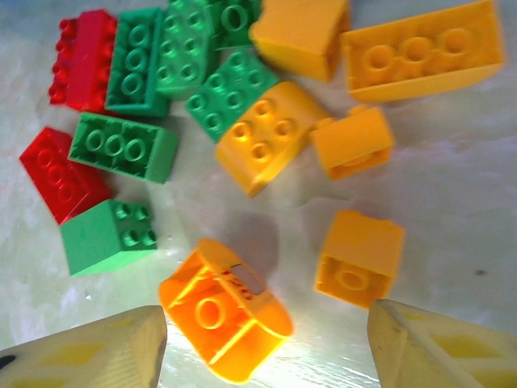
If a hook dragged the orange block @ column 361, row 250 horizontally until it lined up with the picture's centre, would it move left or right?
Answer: Left.
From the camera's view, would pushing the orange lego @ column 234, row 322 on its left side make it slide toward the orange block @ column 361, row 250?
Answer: Yes.
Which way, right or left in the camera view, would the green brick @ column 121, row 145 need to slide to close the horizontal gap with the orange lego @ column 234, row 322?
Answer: Right.
